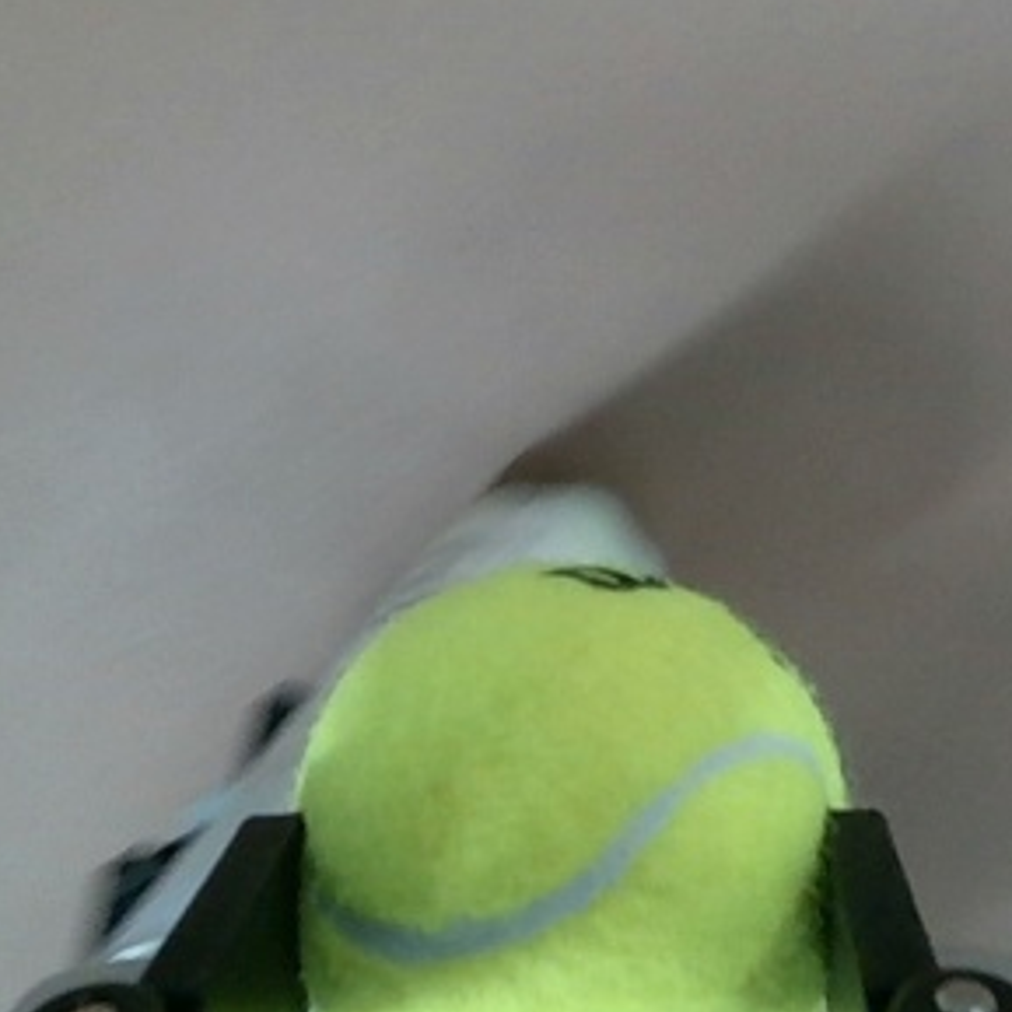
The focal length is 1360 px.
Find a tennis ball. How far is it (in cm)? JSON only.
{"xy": [569, 782], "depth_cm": 13.8}
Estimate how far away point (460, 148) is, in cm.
38.6
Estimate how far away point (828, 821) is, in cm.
14.8
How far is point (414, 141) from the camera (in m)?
0.386
